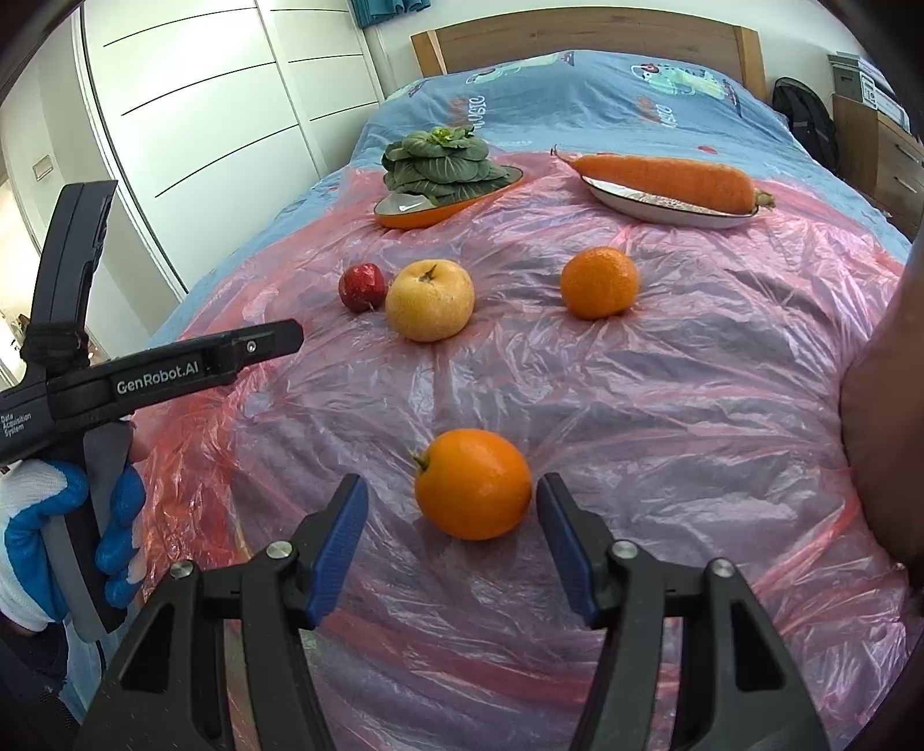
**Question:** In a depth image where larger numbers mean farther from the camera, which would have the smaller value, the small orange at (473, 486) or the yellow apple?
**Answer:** the small orange

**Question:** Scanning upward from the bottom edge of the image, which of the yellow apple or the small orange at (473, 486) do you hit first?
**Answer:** the small orange

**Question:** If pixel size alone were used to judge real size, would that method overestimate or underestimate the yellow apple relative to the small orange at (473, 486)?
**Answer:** underestimate

